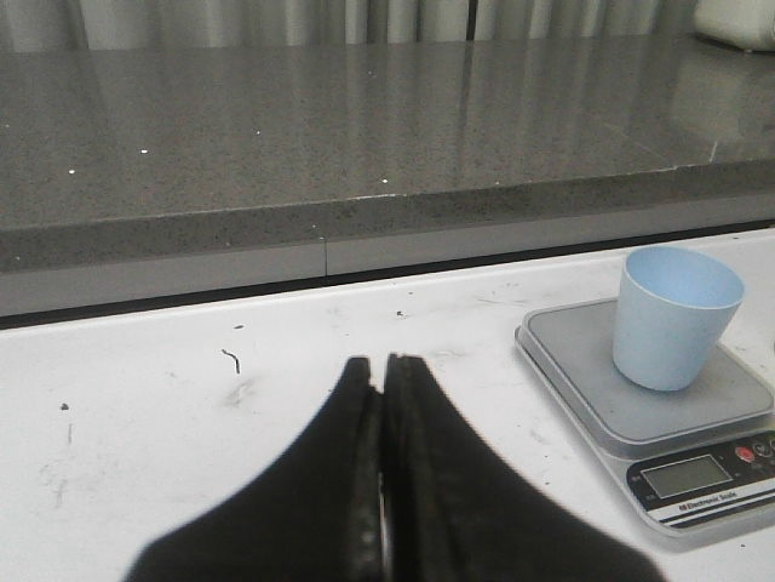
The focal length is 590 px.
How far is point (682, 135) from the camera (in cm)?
70.4
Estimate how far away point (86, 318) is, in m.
0.536
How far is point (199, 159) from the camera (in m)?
0.609
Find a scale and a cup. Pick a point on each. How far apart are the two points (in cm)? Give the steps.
Scale: pixel (687, 454), depth ≈ 39.4 cm
Cup: pixel (660, 314), depth ≈ 37.9 cm
Gap across the image ≈ 9.6 cm
Depth gap = 39.4 - 37.9 = 1.5 cm
Total distance = sqrt(gap across the image^2 + depth gap^2) = sqrt(9.6^2 + 1.5^2) = 9.7 cm
